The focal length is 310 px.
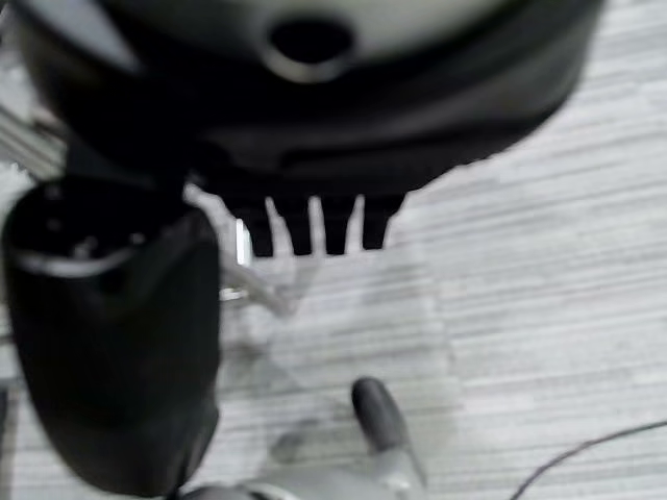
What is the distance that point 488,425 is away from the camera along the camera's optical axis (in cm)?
50.9

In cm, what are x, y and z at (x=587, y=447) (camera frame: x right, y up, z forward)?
(37.9, -28.1, 47.0)

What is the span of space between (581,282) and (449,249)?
0.21 metres

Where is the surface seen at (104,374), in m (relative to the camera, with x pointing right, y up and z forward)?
(-0.054, -0.027, 0.076)

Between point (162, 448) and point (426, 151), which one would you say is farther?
point (162, 448)

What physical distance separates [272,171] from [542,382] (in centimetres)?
60.0

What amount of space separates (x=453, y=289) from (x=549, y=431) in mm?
256

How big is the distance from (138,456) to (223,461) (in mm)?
593

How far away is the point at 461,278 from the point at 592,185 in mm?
286

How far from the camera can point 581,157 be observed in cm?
59.4

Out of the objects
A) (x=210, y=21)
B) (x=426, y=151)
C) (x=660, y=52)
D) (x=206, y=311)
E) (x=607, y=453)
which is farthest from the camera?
(x=660, y=52)

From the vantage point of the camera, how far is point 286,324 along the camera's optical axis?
0.65 m

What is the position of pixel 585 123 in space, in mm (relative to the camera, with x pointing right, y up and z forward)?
(485, 261, 612)

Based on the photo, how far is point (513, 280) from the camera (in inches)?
22.10

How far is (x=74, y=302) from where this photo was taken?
0.06 metres

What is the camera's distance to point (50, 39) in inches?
1.73

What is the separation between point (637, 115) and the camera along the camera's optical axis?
58.9 centimetres

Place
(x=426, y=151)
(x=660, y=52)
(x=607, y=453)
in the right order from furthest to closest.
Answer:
(x=660, y=52)
(x=607, y=453)
(x=426, y=151)

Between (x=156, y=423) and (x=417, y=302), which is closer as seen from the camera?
(x=156, y=423)

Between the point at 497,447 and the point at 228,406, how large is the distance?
1.566ft

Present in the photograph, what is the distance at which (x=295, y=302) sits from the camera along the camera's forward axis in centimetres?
65.6

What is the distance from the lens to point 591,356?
0.50 meters

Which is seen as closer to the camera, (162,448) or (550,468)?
(162,448)
